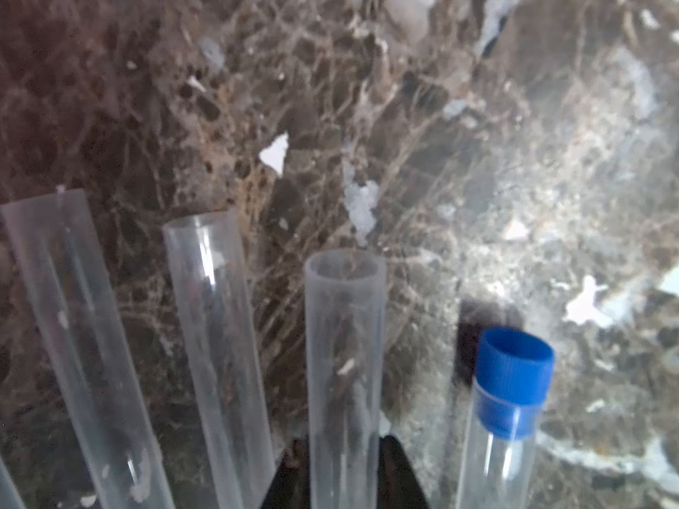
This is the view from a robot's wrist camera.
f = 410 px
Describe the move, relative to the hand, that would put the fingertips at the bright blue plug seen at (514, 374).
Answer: 1.4 inches right; 0.9 inches up; 0.0 inches back.
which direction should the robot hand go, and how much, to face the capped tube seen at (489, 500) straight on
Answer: 1.5 inches right; 0.8 inches down.
